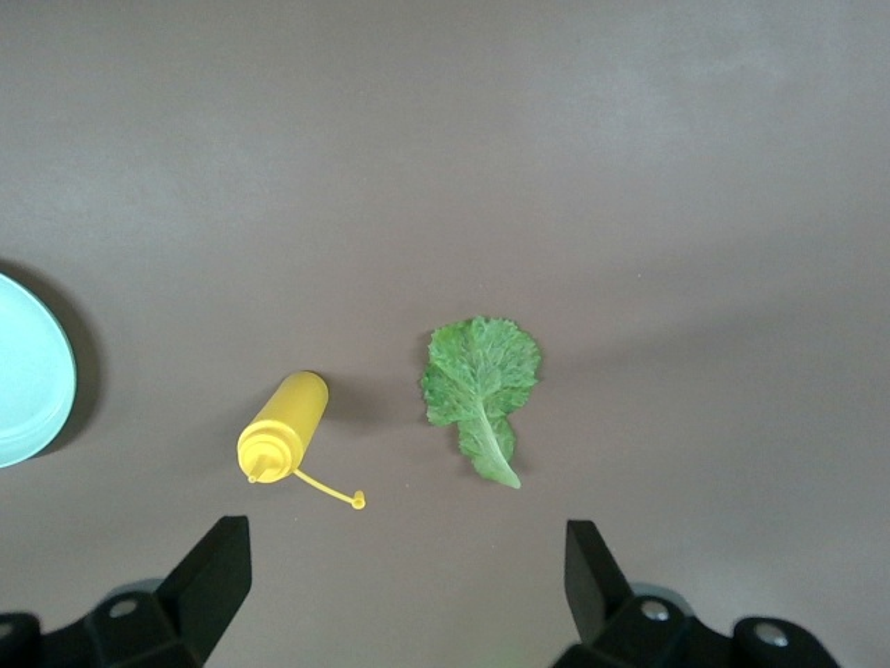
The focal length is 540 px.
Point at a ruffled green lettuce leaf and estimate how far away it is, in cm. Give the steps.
Pixel: (480, 377)
Opposite edges: (467, 457), (490, 317)
Apparent span = √((490 - 467)² + (457 - 317)²) = 142 px
Real span ≈ 14.2 cm
Depth = focal length · real span / apparent span = 540 · 14.2 / 142 = 54.0 cm
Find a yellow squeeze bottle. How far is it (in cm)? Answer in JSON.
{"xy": [285, 425], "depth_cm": 39.5}
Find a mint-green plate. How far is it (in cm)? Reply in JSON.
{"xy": [21, 368], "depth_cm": 49.6}
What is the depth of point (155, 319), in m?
0.502
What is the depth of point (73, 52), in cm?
44.7
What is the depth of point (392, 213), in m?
0.495
